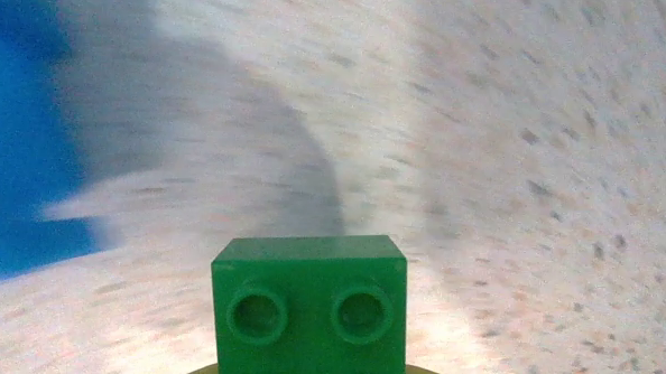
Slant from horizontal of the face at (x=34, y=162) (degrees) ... 9 degrees
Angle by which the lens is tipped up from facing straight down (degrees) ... 2 degrees
